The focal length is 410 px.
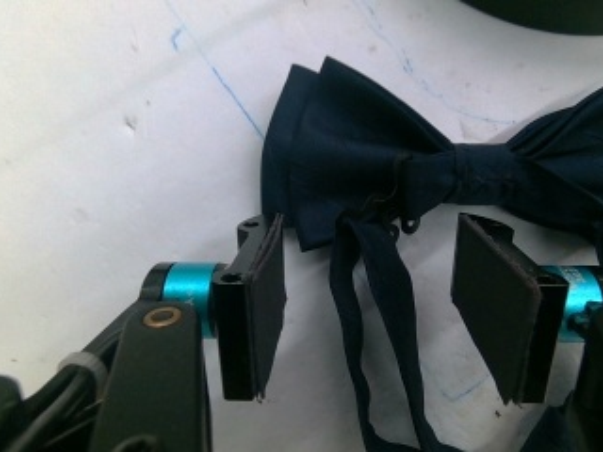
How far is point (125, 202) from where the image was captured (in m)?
0.131

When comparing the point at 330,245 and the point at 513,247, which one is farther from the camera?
the point at 330,245

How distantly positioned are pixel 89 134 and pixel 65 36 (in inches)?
1.52

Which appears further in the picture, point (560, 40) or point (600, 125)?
point (560, 40)

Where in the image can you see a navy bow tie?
[473,164]

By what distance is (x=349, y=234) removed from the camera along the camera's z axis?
0.091 m

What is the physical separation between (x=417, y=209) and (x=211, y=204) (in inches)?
2.53

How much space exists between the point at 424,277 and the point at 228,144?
74 millimetres

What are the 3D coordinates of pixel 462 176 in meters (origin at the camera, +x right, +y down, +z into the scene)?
(0.040, -0.012, 0.099)

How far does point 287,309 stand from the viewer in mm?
120

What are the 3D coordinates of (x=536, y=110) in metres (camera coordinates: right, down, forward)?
(0.076, -0.038, 0.127)

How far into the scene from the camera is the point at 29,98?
14.1 cm

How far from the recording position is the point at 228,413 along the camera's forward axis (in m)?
0.115

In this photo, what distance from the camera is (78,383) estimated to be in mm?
64

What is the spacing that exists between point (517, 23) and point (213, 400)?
0.153 m

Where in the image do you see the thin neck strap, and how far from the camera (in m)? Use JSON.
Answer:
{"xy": [394, 311], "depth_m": 0.091}

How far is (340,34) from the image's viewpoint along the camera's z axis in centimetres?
13.8

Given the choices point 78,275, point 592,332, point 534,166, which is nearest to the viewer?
point 592,332

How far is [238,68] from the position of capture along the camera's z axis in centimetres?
13.8
